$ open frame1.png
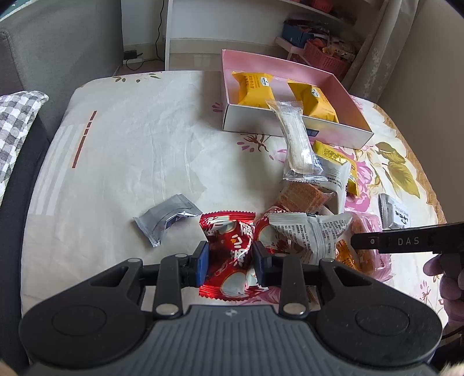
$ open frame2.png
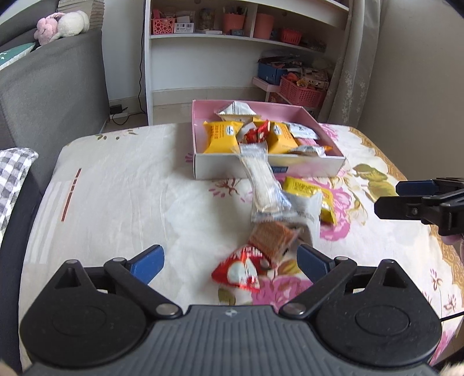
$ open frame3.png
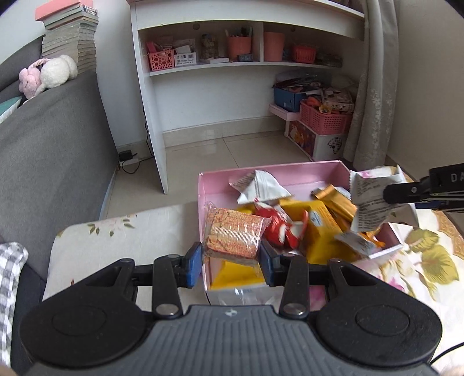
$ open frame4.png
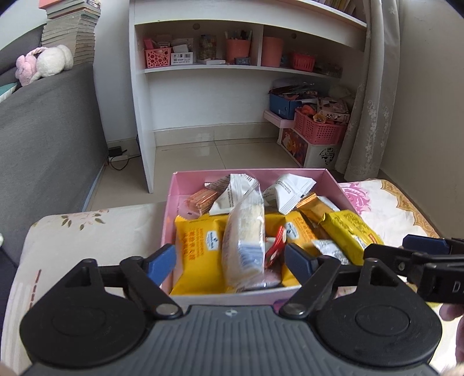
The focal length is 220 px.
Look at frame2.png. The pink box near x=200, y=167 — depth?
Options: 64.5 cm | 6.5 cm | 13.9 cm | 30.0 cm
30.0 cm
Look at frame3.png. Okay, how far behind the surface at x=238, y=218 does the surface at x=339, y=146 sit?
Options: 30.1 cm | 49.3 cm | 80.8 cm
80.8 cm
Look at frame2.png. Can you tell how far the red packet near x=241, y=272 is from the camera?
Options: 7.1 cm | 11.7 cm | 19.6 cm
19.6 cm
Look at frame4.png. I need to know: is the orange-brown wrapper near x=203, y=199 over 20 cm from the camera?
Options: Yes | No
Yes
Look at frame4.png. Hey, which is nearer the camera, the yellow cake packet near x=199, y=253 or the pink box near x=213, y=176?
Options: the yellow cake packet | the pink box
the yellow cake packet
